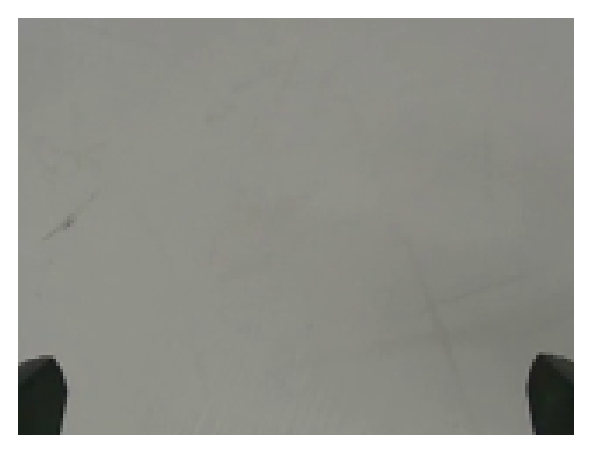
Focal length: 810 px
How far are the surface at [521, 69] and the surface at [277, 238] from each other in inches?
6.3 in
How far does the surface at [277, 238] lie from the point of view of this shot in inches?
17.4 in
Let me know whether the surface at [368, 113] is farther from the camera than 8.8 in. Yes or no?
yes
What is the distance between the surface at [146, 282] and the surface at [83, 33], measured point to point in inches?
7.5 in
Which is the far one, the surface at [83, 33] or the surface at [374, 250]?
the surface at [83, 33]
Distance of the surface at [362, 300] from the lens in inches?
16.3 in
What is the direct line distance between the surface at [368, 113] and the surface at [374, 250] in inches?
3.3 in
